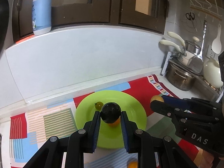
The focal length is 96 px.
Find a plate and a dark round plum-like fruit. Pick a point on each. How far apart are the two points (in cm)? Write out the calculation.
Plate: pixel (110, 139), depth ≈ 22.4 cm
Dark round plum-like fruit: pixel (111, 114), depth ≈ 11.1 cm
Offset in the image plane ≈ 9.8 cm
Depth offset = 22.4 - 11.1 = 11.3 cm
Distance = √(offset in the image plane² + depth offset²) = √(9.8² + 11.3²) = 15.0 cm
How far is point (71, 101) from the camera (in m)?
0.311
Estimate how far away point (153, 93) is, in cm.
39.4
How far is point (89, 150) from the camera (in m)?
0.066
